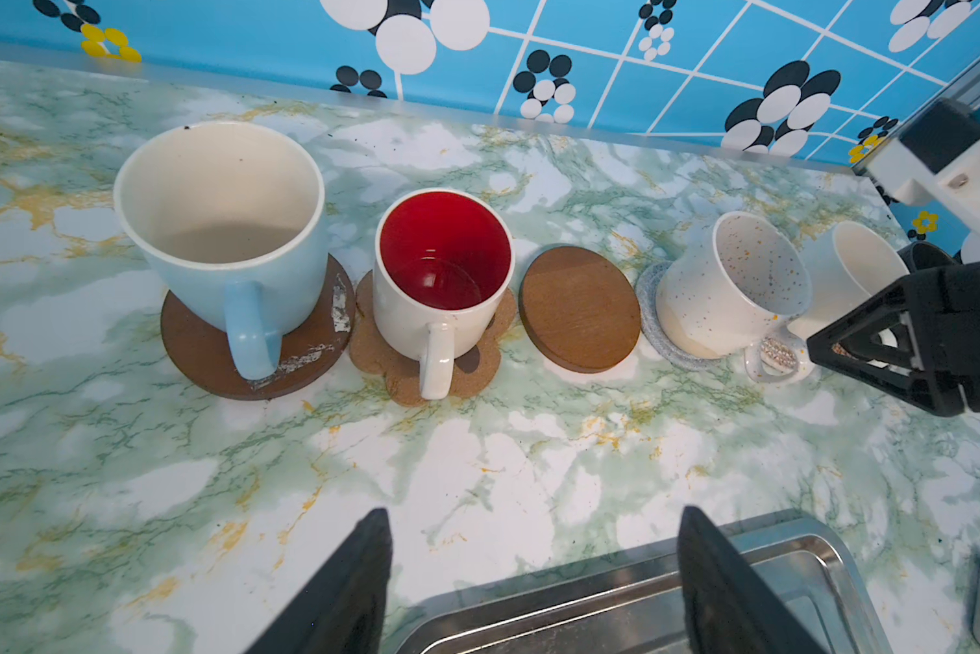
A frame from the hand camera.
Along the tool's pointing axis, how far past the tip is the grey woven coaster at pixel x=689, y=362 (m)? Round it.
0.25
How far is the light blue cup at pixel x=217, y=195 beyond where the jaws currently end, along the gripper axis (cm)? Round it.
18
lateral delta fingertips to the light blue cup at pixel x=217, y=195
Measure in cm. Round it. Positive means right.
-17
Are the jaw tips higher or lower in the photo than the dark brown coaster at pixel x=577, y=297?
lower
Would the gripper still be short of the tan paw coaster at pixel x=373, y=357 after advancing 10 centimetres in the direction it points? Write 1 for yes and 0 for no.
1
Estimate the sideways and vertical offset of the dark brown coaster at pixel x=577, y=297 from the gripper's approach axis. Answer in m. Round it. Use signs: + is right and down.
[0.04, 0.09]
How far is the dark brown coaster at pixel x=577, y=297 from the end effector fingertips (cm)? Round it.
29
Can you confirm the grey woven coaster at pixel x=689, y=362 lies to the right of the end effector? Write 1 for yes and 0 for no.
1
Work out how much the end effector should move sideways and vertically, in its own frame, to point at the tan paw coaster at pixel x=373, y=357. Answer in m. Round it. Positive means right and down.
[-0.11, 0.10]
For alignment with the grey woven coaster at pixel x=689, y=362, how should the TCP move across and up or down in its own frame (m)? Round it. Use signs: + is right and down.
[0.14, 0.15]
